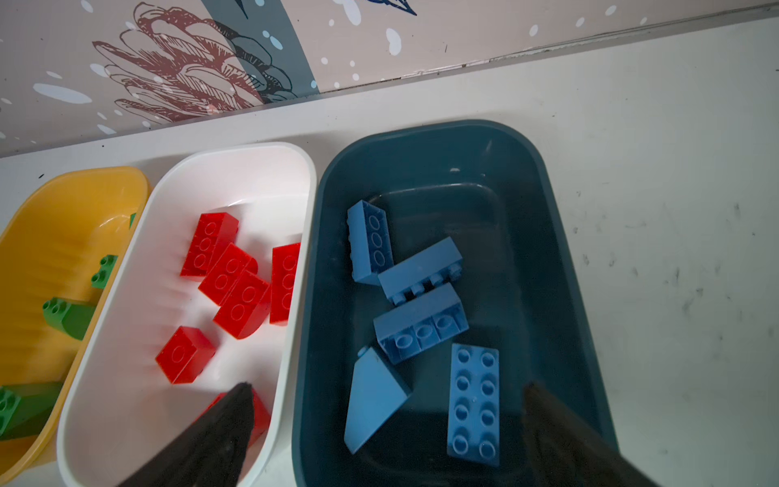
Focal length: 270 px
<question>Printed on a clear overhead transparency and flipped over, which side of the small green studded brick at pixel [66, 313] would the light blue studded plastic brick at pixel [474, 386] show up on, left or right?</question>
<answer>left</answer>
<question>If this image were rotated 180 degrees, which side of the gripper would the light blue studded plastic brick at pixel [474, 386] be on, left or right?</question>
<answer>left</answer>
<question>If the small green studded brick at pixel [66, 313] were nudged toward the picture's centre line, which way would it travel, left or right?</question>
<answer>right</answer>
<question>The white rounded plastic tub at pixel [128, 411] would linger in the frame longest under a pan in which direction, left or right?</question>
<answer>left</answer>
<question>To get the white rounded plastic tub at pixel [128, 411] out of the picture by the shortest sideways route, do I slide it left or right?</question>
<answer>left</answer>
